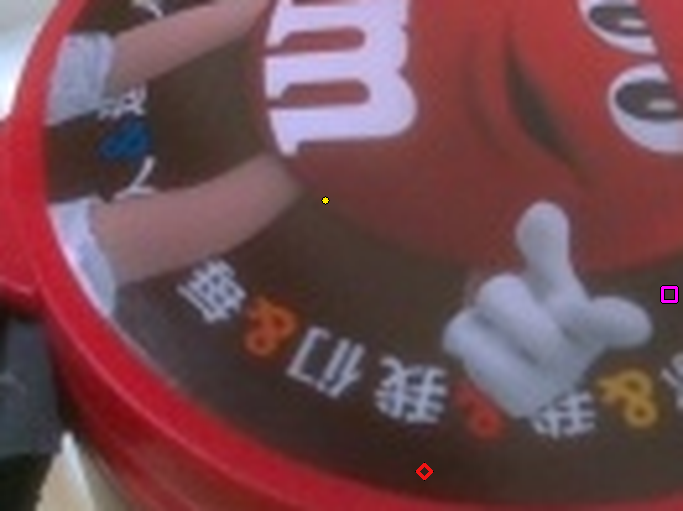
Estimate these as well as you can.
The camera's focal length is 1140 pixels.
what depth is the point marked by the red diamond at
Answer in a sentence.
Its depth is about 6.1 cm.
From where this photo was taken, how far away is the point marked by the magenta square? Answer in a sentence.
The point marked by the magenta square sits about 6.6 cm away.
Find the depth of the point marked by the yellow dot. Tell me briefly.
About 6.6 cm from the camera.
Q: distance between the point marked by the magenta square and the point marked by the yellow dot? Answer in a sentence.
The distance is about 2.1 cm.
